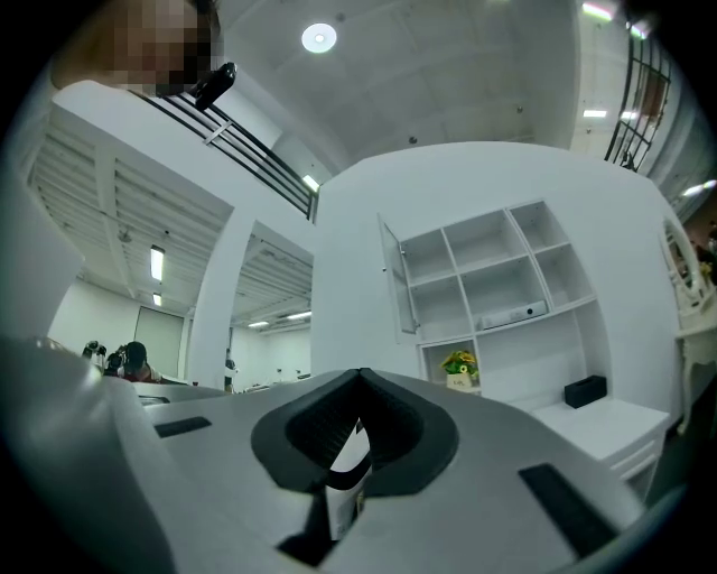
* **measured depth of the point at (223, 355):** 0.9 m
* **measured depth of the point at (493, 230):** 0.9 m
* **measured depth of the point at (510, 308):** 0.8 m
